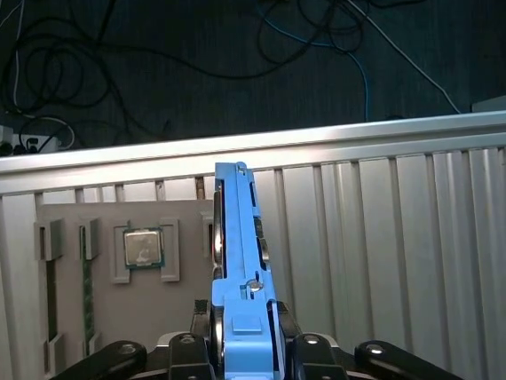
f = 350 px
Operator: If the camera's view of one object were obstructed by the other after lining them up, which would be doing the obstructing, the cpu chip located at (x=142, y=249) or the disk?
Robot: the disk
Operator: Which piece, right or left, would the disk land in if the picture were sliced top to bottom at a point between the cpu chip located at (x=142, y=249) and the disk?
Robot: right
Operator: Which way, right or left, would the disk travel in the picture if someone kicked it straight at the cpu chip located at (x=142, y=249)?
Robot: left
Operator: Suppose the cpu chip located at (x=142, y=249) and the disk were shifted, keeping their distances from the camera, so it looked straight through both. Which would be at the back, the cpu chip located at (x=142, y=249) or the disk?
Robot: the cpu chip
